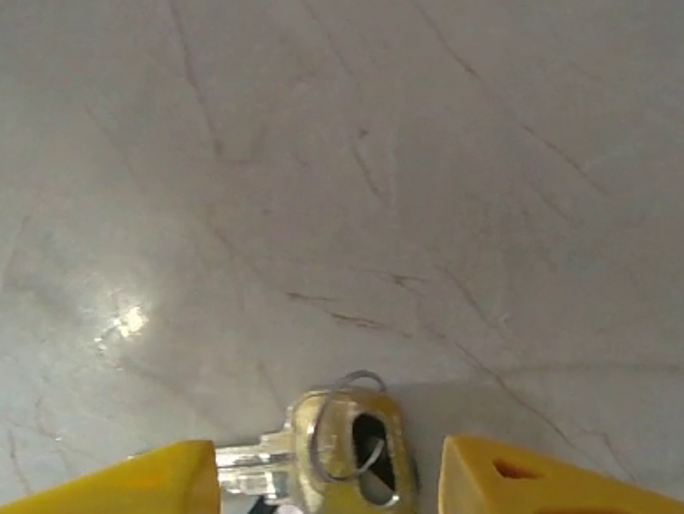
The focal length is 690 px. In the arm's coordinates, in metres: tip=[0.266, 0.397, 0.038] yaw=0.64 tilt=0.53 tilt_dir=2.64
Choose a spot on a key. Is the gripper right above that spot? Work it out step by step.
Key: at (337, 462)
Spot straight below the gripper: (355, 437)
Error right in the image ≈ -0.003 m
Error up in the image ≈ -0.004 m
Image right, in the arm's axes = (cos(yaw), sin(yaw)) = (cos(0.64), sin(0.64)) = (0.802, 0.597)
Image up, in the arm's axes = (-sin(yaw), cos(yaw)) = (-0.597, 0.802)
Move = error right × image right + error up × image up = -0.003 × (0.802, 0.597) + (-0.004) × (-0.597, 0.802) = (0.000, -0.005) m
New position = tip + move = (0.266, 0.397) + (0.000, -0.005) = (0.266, 0.392) m
Length of the move = √(0.000² + (-0.005)²) = 0.005 m
Lined up (within 0.02 m)? 0.005 < 0.02, so yes
